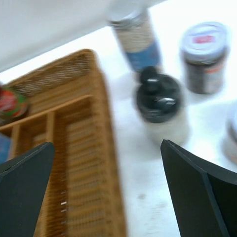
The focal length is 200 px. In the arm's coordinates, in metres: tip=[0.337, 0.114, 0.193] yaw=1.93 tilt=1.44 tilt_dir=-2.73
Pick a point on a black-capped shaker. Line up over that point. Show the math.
Black-capped shaker: pixel (159, 105)
Spot straight below the gripper: (158, 189)
Error right in the picture ≈ 0.036 m
Error up in the picture ≈ 0.065 m
Picture right, in the arm's axes = (cos(yaw), sin(yaw)) = (cos(1.93), sin(1.93)) = (-0.352, 0.936)
Picture up, in the arm's axes = (-sin(yaw), cos(yaw)) = (-0.936, -0.352)
Move = error right × picture right + error up × picture up = 0.036 × (-0.352, 0.936) + 0.065 × (-0.936, -0.352) = (-0.074, 0.011) m
Goal = tip + move = (0.337, 0.114) + (-0.074, 0.011) = (0.263, 0.125) m
Distance to move = √((-0.074)² + 0.011²) = 0.075 m
Lined up before the move (within 0.02 m)? 0.075 ≥ 0.02, so no
